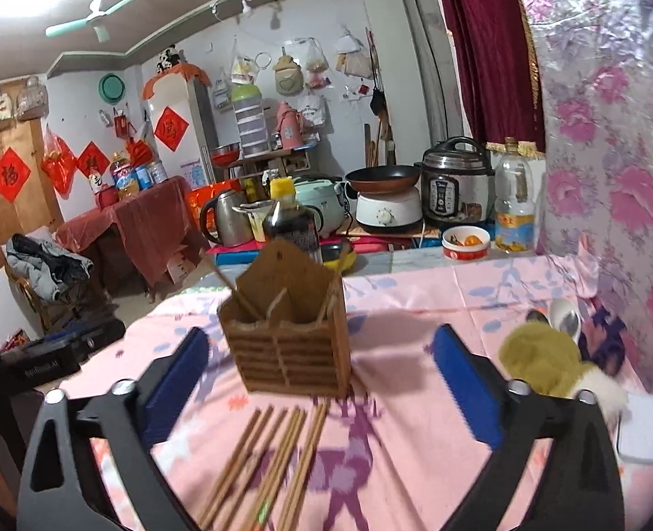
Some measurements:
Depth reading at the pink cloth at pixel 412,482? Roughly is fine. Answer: 8 in
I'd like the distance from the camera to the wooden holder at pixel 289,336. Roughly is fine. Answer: 12 in
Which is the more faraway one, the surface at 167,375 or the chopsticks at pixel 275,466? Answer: The chopsticks at pixel 275,466
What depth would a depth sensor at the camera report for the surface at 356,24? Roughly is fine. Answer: 65 in
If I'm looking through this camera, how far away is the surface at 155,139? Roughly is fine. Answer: 82 in
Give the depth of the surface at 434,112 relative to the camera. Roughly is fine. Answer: 72 in
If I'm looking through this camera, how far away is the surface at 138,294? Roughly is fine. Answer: 75 in
